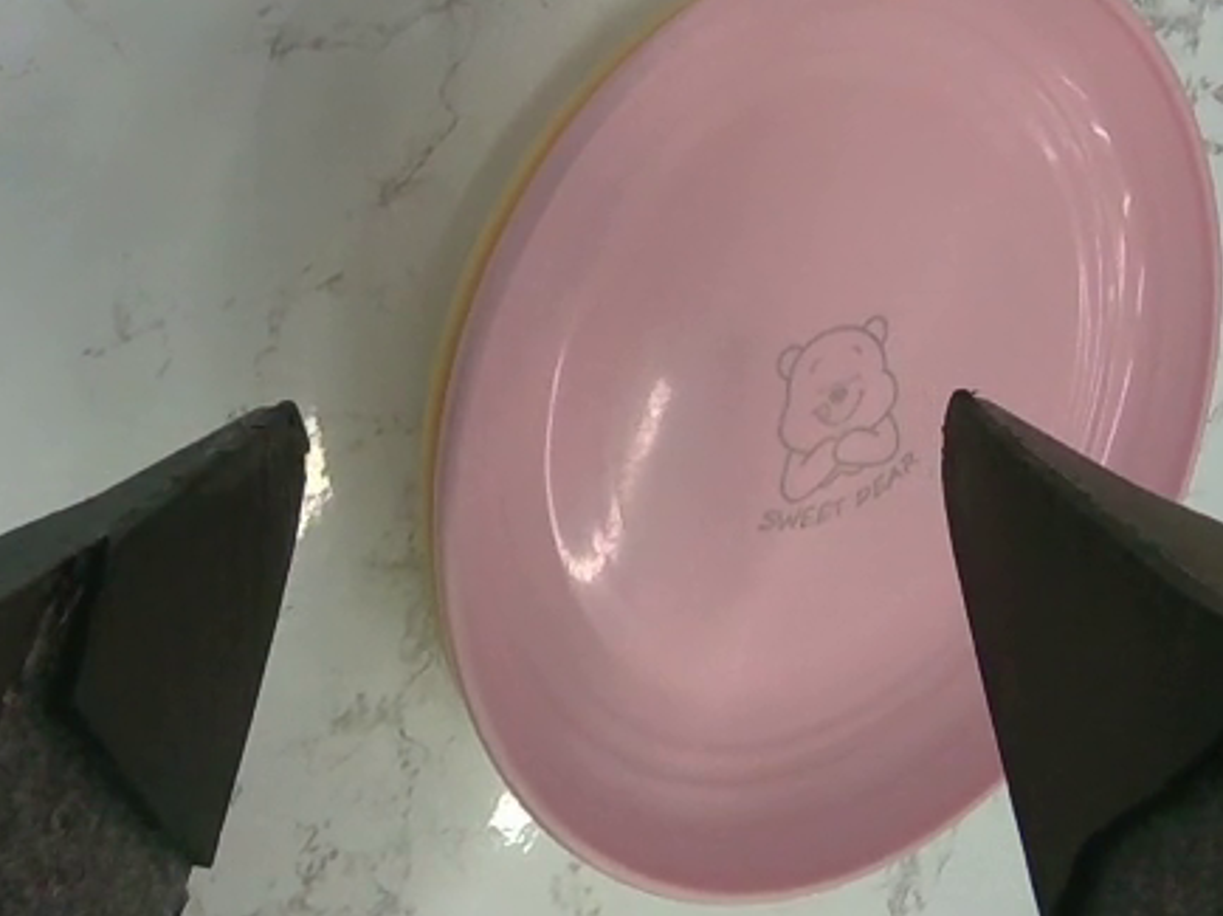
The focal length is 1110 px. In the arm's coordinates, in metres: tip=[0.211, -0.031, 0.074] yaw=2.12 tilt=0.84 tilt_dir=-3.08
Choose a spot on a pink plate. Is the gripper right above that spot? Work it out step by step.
Pink plate: pixel (900, 176)
Going straight down, the gripper lands at: (508, 371)
Gap right in the image ≈ 0.099 m
Gap up in the image ≈ 0.029 m
Image right, in the arm's axes = (cos(yaw), sin(yaw)) = (cos(2.12), sin(2.12)) = (-0.522, 0.853)
Image up, in the arm's axes = (-sin(yaw), cos(yaw)) = (-0.853, -0.522)
Move = gap right × image right + gap up × image up = 0.099 × (-0.522, 0.853) + 0.029 × (-0.853, -0.522) = (-0.076, 0.069) m
New position = tip + move = (0.211, -0.031) + (-0.076, 0.069) = (0.135, 0.038) m
Distance to move = √((-0.076)² + 0.069²) = 0.103 m
Lined up (within 0.02 m)? 0.103 ≥ 0.02, so no
